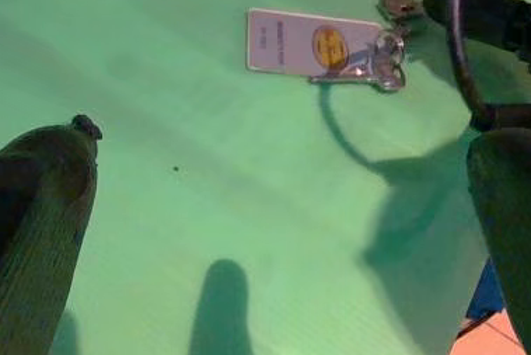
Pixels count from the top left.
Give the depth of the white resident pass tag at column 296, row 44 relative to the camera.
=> Maybe 13.0 inches.
